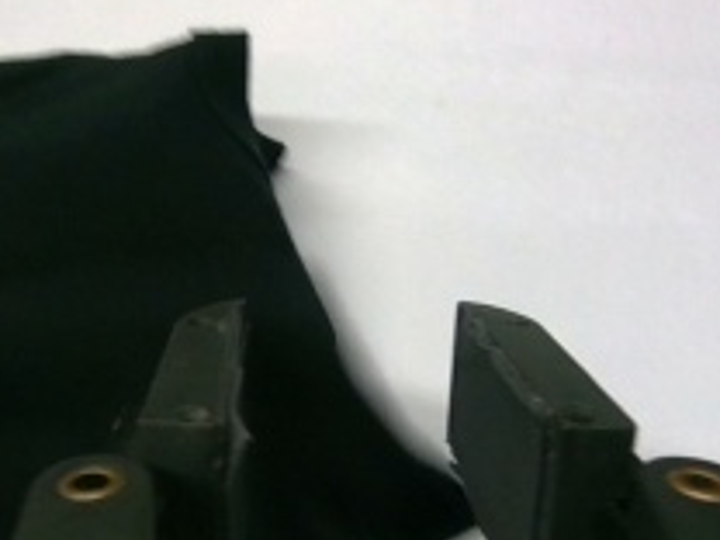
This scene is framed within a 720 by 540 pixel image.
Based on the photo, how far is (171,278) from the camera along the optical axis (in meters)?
0.19

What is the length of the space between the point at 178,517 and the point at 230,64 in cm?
16.9

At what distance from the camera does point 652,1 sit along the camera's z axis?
11.91 inches

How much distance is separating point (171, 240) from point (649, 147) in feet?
0.50

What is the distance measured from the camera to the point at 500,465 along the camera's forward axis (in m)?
0.09

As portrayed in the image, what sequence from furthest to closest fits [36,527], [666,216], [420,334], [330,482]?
[666,216] → [420,334] → [330,482] → [36,527]

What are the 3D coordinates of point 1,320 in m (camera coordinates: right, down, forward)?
(-0.094, 0.013, 0.189)

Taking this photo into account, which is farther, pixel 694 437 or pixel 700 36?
pixel 700 36

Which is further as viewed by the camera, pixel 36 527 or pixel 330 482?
pixel 330 482

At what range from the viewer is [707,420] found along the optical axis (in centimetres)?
18.4

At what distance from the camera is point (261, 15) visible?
12.52 inches

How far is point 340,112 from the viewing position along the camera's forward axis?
0.27m

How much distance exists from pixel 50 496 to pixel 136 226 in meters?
0.14

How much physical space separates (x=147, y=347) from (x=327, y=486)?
55 millimetres

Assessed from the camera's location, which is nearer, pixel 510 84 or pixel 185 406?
pixel 185 406

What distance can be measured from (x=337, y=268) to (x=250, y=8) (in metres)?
0.15

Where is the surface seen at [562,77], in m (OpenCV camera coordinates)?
(0.070, -0.067, 0.275)

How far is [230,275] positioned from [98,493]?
125 millimetres

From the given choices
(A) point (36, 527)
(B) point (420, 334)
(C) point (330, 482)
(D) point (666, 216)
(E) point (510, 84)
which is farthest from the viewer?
(E) point (510, 84)

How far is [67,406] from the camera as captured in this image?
172mm

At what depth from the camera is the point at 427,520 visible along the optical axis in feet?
0.55

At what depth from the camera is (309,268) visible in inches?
8.78

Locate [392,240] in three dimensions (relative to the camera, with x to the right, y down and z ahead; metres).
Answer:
(0.009, -0.009, 0.228)
